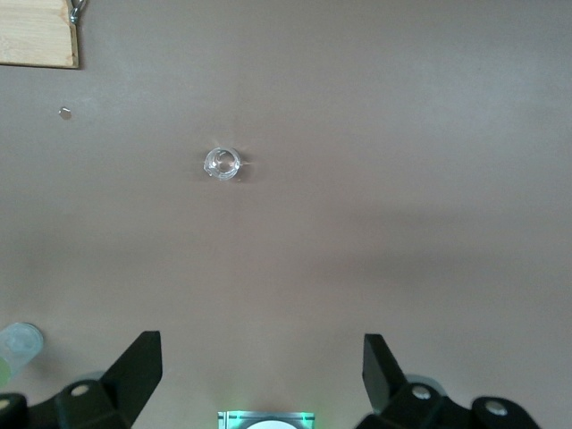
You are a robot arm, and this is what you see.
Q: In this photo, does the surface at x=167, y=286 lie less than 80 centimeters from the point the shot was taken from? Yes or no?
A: yes
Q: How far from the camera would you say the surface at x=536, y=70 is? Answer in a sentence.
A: The depth is 55.4 centimeters.
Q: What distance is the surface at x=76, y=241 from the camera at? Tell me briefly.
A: About 59.2 centimeters from the camera.
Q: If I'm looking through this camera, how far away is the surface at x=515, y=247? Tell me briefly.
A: 63.1 centimeters from the camera.
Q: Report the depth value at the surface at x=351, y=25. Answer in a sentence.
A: Its depth is about 52.5 centimeters.
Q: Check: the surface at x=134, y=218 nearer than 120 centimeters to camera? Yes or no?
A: yes
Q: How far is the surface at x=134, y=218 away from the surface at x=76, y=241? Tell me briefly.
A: About 11.1 centimeters apart.
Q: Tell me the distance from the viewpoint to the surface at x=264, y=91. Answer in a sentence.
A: Its depth is about 54.3 centimeters.
